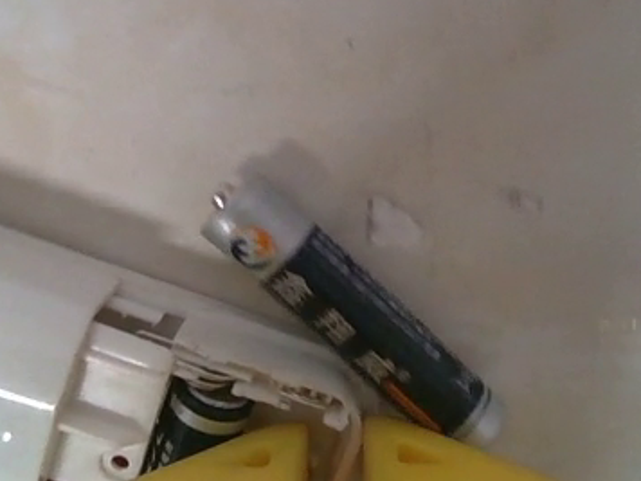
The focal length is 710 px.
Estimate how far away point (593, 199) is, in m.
0.084
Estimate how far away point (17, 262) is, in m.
0.083
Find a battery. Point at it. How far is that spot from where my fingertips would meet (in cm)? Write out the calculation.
Where the fingertips would meet: pixel (334, 453), depth ≈ 9.3 cm
Battery: pixel (254, 224), depth ≈ 8.4 cm
Forward = object depth - fingertip depth = 8.4 - 9.3 = -0.9 cm
Right of the fingertips ≈ -1.0 cm
Down from the fingertips ≈ -3.1 cm
Total distance = sqrt(forward^2 + right^2 + down^2) = sqrt((-0.9)^2 + (-1.0)^2 + (-3.1)^2) = 3.4 cm
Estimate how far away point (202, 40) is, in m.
0.084
